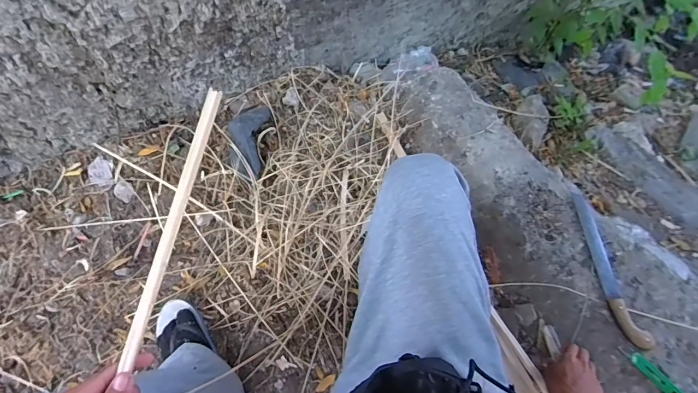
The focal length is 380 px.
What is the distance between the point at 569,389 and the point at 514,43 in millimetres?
1282

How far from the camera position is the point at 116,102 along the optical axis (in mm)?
837

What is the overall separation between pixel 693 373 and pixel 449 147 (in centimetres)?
62.4

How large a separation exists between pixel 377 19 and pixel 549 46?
77.6cm

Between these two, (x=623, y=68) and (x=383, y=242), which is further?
(x=623, y=68)

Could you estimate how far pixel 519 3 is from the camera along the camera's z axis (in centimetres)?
137.4

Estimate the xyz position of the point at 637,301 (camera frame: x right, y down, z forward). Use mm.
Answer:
(571, 207, 795)

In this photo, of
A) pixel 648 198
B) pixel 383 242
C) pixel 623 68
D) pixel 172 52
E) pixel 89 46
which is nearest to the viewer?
pixel 383 242

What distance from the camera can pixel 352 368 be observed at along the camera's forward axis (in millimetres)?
553

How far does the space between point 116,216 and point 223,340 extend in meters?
0.38

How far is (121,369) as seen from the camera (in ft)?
1.20

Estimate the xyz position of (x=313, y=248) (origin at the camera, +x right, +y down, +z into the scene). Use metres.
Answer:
(-0.085, 0.124, 0.920)

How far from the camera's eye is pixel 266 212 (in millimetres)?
915

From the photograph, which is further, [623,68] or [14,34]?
[623,68]

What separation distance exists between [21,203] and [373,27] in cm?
98.0

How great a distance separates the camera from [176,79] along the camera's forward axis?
87.1 centimetres

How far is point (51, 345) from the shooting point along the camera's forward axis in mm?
792

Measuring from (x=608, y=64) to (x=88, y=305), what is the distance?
1958 mm

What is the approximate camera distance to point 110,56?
0.73 meters

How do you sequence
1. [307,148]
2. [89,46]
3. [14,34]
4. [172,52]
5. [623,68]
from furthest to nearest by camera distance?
[623,68] → [307,148] → [172,52] → [89,46] → [14,34]

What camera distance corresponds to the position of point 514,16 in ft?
4.68

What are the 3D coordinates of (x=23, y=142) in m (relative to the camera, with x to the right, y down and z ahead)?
(-0.713, -0.119, 0.815)
